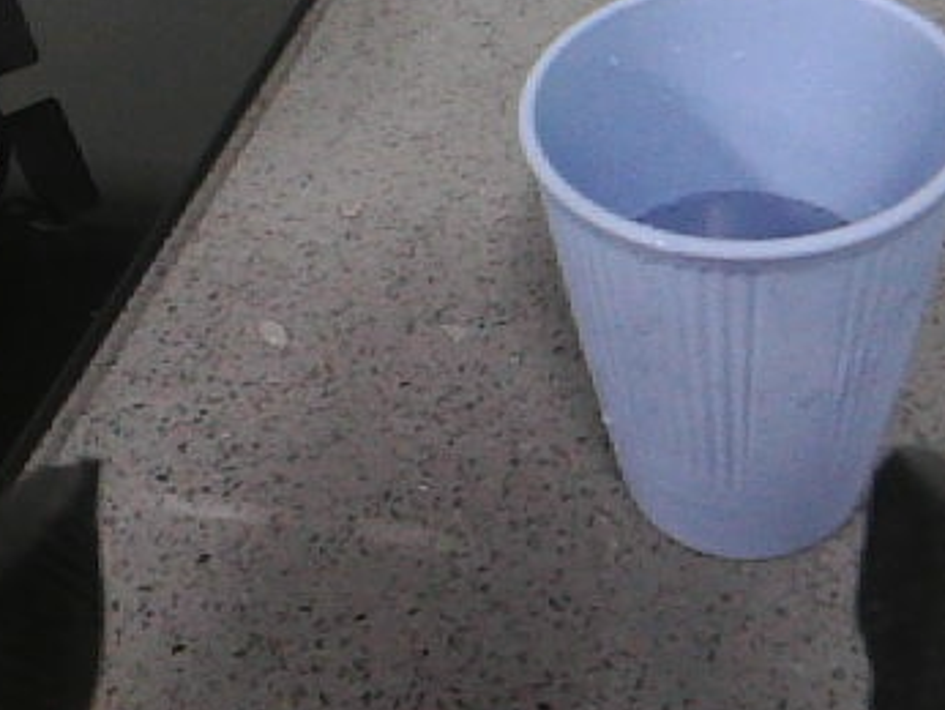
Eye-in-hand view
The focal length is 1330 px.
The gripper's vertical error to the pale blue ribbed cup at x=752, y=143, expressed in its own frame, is 2 cm down.
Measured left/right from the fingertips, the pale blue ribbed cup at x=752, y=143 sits 6 cm to the right.
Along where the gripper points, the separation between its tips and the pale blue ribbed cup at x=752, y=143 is 18 cm.
